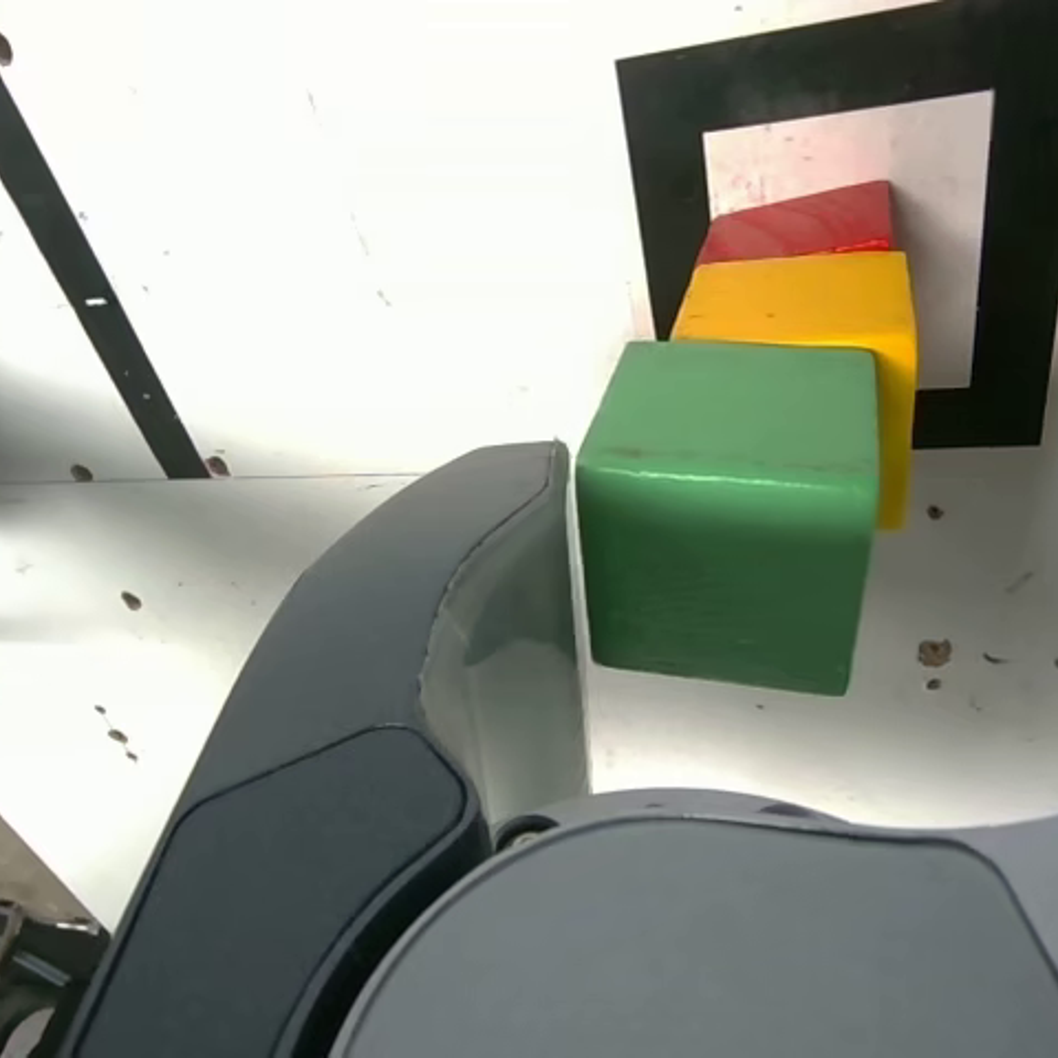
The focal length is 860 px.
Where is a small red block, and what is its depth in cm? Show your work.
Position in the image: (847, 219)
Edges: (710, 228), (888, 215)
Size in pixels = √((888 − 710)² + (228 − 215)²) = 178 px
Real size ≈ 3.9 cm
Distance from the camera = focal length × real size / size in pixels = 860 × 3.9 / 178 = 18.8 cm
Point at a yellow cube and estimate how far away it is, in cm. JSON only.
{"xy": [827, 298], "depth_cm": 15.5}
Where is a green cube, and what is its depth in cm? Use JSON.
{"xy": [730, 457], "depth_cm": 11.6}
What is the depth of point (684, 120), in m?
0.20
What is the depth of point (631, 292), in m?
0.23
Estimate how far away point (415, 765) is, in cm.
7.0
